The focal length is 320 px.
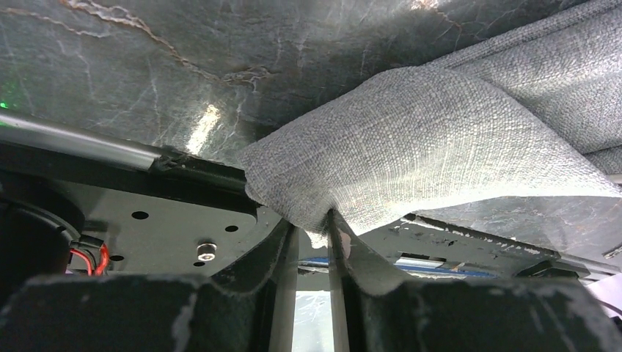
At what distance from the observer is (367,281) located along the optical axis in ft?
0.23

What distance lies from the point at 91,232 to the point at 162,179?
0.04 metres

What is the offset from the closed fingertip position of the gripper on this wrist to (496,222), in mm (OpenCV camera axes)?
(146, 18, 103)

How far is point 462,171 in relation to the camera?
4.50 inches

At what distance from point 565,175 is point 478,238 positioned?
0.16 m

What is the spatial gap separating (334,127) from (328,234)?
4.9 centimetres

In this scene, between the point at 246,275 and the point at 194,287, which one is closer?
the point at 194,287

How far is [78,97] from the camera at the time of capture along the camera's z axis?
0.308ft

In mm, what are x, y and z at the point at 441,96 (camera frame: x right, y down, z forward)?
(38, -24, 94)

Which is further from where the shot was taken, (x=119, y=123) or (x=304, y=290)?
(x=304, y=290)

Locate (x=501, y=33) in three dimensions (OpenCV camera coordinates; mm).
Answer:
(64, -49, 108)

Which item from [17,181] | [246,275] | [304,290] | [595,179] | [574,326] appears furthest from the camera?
[304,290]

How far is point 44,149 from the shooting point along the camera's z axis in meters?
0.11

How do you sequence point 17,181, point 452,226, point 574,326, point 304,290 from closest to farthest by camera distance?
point 574,326 → point 17,181 → point 452,226 → point 304,290

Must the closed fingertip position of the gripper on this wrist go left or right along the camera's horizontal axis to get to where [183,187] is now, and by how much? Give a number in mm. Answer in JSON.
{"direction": "left", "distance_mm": 54}

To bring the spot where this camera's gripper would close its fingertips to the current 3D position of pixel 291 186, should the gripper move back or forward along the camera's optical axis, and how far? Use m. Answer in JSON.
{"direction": "back", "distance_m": 0.050}

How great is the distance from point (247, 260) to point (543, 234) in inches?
12.89

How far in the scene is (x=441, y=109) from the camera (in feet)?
0.31

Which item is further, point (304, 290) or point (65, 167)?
point (304, 290)

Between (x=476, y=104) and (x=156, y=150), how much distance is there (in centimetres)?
11.0

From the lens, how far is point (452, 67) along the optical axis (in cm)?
10.4

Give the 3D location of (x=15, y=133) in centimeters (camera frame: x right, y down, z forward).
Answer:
(-9.4, -1.4, 9.9)

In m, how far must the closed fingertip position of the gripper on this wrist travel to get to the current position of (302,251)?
0.06

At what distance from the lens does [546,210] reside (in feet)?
0.83

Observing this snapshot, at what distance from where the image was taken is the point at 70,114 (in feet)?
0.32

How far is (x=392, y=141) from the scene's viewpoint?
98mm

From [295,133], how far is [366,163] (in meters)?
0.02
